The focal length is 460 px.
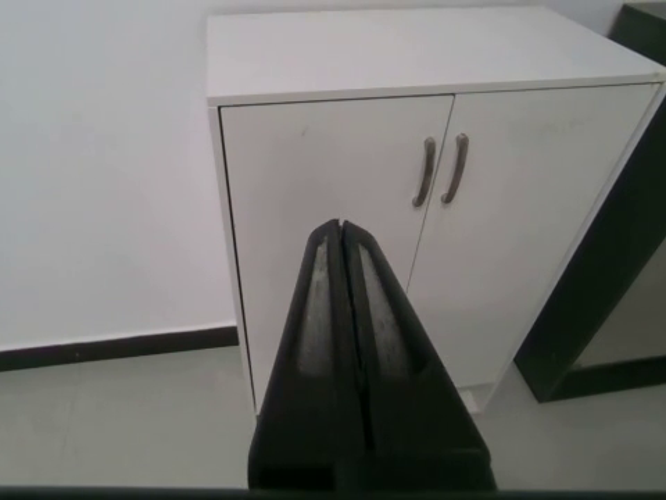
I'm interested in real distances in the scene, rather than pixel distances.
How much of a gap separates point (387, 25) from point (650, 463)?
1068mm

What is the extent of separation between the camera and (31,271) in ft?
2.80

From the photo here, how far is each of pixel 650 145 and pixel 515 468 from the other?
687 millimetres

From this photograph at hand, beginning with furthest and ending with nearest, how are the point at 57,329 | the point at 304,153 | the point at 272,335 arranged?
the point at 57,329 → the point at 272,335 → the point at 304,153

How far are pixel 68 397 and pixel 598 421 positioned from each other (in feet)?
3.97

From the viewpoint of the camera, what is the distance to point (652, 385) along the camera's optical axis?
45.26 inches

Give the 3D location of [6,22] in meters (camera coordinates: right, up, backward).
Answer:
(-0.436, 0.303, -0.581)

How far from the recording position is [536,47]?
0.56 meters

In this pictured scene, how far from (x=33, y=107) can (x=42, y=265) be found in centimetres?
33.2

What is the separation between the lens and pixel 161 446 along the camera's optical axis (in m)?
0.94

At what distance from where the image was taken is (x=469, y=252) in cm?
65.3

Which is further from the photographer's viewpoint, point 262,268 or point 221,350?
point 221,350

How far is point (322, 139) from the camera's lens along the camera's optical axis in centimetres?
47.1

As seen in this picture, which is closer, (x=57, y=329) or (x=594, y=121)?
(x=594, y=121)

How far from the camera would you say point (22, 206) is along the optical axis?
0.76m

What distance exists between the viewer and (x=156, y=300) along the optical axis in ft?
3.21

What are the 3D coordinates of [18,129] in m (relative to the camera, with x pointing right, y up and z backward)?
(-0.486, 0.186, -0.673)

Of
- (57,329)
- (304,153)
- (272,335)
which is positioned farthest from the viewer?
(57,329)

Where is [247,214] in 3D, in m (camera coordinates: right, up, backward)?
(-0.096, 0.040, -0.508)

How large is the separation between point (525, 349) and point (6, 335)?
3.846ft

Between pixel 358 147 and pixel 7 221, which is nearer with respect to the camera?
pixel 358 147

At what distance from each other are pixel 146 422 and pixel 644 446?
1.11 metres

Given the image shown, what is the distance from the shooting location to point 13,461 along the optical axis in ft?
2.93
